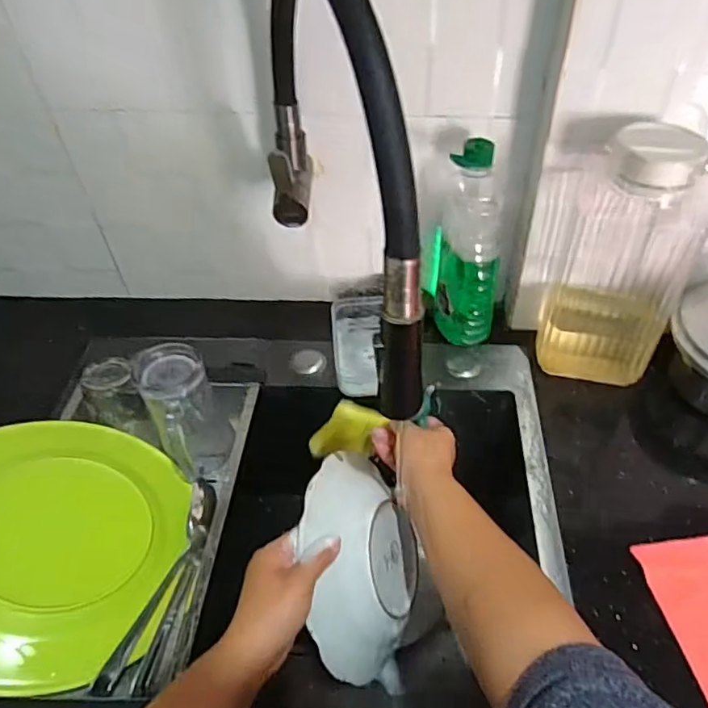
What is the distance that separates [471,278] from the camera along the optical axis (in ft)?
2.047

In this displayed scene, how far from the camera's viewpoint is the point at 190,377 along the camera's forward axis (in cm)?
55.5

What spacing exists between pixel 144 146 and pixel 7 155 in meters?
0.148

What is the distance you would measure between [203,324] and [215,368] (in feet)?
0.513

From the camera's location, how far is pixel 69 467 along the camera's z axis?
528mm

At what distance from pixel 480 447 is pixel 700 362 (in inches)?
9.70

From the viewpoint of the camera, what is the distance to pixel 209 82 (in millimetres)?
597

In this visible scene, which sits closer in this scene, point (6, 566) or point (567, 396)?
point (6, 566)

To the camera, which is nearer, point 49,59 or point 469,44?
point 469,44

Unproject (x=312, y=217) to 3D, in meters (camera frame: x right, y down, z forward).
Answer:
(-0.044, -0.154, 0.675)

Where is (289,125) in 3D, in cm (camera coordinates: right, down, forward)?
(-5.8, -21.2, 56.3)

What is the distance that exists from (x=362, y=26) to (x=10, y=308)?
1.989 feet

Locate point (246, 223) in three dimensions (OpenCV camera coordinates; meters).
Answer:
(-0.120, -0.147, 0.683)

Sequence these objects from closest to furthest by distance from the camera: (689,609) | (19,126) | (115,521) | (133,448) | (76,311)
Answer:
(689,609)
(115,521)
(133,448)
(19,126)
(76,311)

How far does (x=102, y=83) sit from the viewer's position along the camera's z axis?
0.613 meters

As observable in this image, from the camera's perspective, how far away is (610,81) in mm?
502

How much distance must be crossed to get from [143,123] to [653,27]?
0.490 metres

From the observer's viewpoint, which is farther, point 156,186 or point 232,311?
point 232,311

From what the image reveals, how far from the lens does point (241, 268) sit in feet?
2.377

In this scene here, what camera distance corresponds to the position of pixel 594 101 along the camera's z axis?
51.3 centimetres

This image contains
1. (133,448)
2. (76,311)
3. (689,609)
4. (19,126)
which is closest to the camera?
(689,609)

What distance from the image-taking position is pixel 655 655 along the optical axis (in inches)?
16.28
